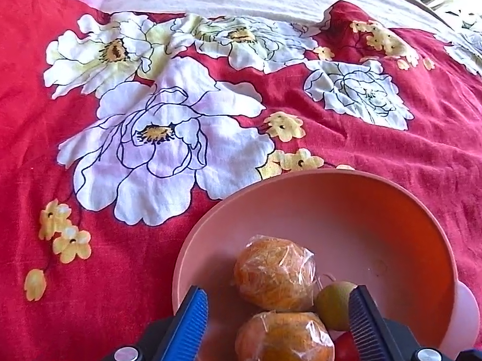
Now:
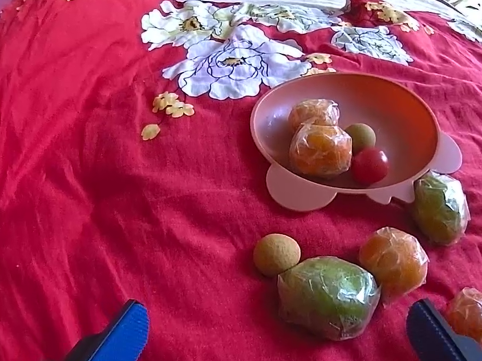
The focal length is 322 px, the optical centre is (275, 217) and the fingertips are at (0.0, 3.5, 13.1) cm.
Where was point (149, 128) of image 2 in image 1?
[33, 277]
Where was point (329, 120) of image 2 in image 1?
[298, 291]
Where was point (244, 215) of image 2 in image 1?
out of view
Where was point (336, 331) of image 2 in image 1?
out of view
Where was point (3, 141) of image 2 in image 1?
out of view
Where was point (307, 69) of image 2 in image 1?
[267, 154]
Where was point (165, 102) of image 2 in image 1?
[52, 225]
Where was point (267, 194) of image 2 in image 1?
out of view
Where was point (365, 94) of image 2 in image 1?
[353, 205]
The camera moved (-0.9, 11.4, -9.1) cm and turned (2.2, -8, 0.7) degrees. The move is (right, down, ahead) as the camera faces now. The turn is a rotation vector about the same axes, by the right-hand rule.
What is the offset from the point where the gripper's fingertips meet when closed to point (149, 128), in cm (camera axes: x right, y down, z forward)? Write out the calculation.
Match in image 1: (33, 277)
Lens distortion: too large to triangulate
Depth ≈ 24.6 cm
Right of the camera ≈ -10.5 cm
Down from the camera ≈ -7.3 cm
Offset = (right, down, depth) − fingertips = (-10.5, -7.3, 24.6) − (0.0, 3.5, 13.1) = (-10.5, -10.8, 11.5) cm
Between the fingers? no
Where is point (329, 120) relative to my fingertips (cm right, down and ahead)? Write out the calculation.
Match in image 1: (298, 291)
Lens distortion: small
Corrected for the turn = (298, 291) rotated by (-2.2, 8, -0.7) degrees = (345, 305)
Parallax in y = 305 − 120 = 185 px
Pixels from centre = 305 − 217 = 88 px
Depth = (focal length × move down − pixels from centre × move ahead) / parallax = (322 × 11.4 − 88 × (-9.1)) / 185 = (3670.8 − (-800.8)) / 185 = 4471.6 / 185 = 24.2 cm
Right of the camera ≈ 4.2 cm
Down from the camera ≈ -7.6 cm
Offset = (right, down, depth) − fingertips = (4.2, -7.6, 24.2) − (0.0, 3.5, 13.1) = (4.2, -11.1, 11.1) cm
Between the fingers? no
